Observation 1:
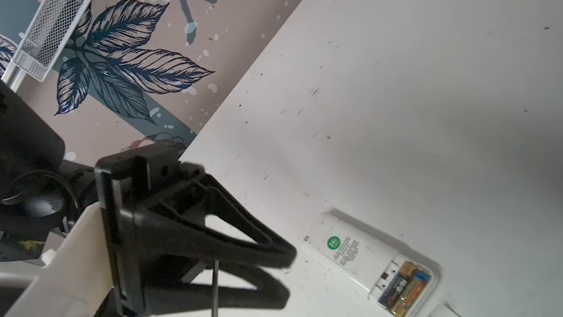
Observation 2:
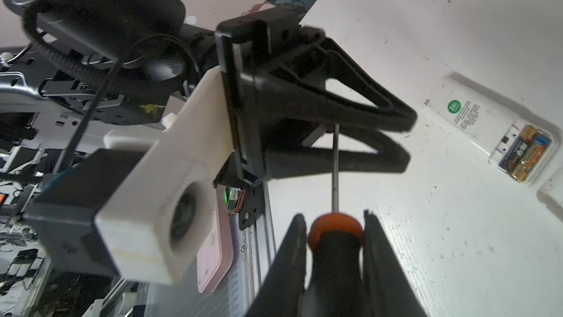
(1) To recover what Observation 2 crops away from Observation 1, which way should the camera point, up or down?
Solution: up
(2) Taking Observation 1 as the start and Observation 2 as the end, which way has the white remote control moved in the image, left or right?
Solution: right
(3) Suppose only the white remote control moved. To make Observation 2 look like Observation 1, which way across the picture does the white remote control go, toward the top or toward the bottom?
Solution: toward the bottom
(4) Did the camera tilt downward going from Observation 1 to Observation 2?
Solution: yes
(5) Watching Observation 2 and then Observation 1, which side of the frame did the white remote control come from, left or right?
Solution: right
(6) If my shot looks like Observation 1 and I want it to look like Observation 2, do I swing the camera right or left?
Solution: left
